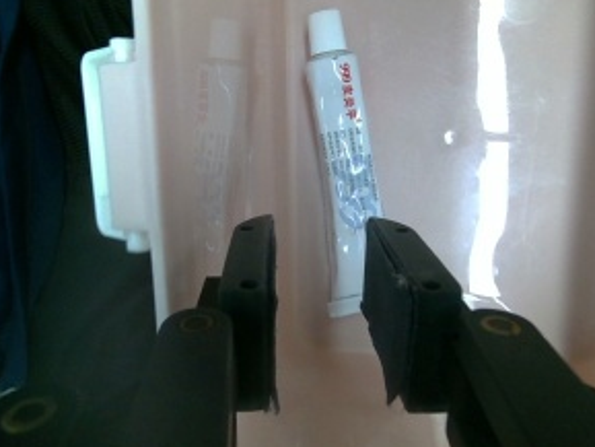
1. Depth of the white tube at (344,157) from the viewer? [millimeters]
188 mm
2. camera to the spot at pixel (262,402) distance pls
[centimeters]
8.0 cm
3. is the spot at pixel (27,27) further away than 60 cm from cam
nope
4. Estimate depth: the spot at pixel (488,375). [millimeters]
61 mm
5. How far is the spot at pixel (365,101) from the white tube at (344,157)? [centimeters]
3.0 cm
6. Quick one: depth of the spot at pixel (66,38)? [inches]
11.1 in
